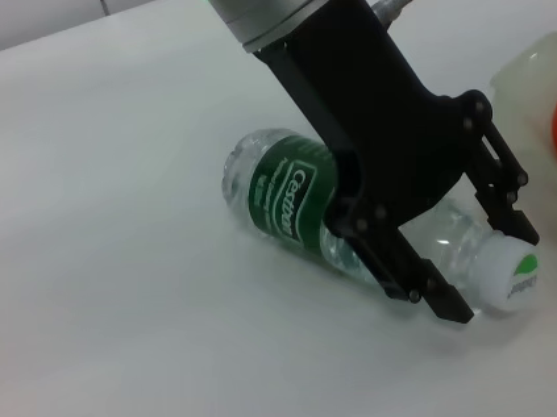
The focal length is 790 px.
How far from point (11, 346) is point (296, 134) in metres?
0.192

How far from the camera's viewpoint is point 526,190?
45.5cm

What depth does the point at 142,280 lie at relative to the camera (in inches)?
18.18

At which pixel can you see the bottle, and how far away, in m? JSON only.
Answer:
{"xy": [296, 205], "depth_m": 0.409}

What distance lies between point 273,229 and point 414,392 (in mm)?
121

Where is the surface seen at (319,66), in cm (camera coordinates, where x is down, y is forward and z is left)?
(-5.3, 29.5, -1.5)

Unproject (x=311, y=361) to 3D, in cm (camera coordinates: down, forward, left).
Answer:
(7.3, 38.5, -1.6)

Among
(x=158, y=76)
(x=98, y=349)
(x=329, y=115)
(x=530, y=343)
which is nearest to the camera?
(x=329, y=115)

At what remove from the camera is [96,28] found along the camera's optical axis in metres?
0.810

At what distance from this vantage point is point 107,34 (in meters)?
0.790

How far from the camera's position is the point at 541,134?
0.451 meters

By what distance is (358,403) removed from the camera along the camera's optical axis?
14.11 inches

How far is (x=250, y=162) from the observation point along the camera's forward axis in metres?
0.439

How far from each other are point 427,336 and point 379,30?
156mm

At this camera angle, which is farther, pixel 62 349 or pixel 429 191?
pixel 62 349

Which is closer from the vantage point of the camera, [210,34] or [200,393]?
[200,393]

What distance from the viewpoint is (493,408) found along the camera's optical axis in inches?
13.43

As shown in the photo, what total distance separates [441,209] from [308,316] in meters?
0.088
